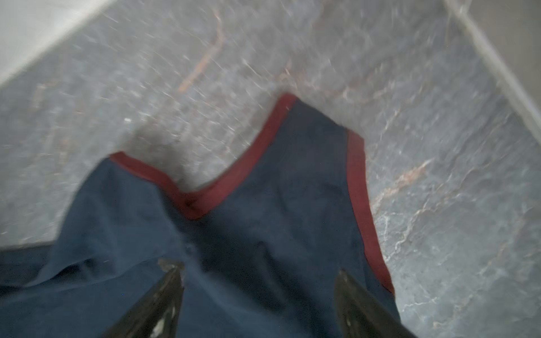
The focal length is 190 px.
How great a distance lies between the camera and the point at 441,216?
0.181 meters

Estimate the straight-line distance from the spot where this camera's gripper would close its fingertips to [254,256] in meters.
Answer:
0.114

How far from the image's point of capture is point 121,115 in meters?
0.253

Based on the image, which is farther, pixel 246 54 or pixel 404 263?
pixel 246 54

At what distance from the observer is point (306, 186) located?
8.03 inches

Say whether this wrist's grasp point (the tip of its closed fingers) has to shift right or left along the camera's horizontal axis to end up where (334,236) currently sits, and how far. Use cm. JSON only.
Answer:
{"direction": "right", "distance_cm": 7.9}

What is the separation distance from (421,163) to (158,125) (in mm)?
299

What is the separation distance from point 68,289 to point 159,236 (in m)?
0.182

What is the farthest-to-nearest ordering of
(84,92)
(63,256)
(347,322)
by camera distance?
1. (84,92)
2. (63,256)
3. (347,322)

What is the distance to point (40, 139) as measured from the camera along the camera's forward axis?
275 millimetres

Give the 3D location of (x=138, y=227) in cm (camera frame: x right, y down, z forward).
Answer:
(-12.1, 5.4, 18.9)

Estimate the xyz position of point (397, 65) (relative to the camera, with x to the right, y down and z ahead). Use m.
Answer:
(0.143, -0.101, 0.196)

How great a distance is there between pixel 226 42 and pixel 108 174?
0.192 meters

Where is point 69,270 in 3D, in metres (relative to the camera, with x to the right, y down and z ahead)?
(-0.230, 0.115, 0.229)

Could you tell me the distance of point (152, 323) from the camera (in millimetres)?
62

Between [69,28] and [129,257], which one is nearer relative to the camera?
[129,257]

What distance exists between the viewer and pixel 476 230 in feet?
0.575

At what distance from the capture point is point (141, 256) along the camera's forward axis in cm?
20.4

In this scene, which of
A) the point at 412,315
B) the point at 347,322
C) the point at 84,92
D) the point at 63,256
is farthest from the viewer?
the point at 84,92

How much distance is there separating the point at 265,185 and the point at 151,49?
226 millimetres

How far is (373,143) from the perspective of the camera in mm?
195

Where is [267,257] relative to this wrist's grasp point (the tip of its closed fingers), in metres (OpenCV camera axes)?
(0.010, 0.038, 0.109)

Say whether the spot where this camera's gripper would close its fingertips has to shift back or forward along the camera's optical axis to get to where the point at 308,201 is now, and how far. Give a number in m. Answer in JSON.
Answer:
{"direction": "forward", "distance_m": 0.108}

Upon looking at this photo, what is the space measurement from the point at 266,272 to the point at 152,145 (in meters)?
0.199

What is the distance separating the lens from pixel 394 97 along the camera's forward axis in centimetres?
19.4

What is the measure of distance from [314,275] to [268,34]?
259 millimetres
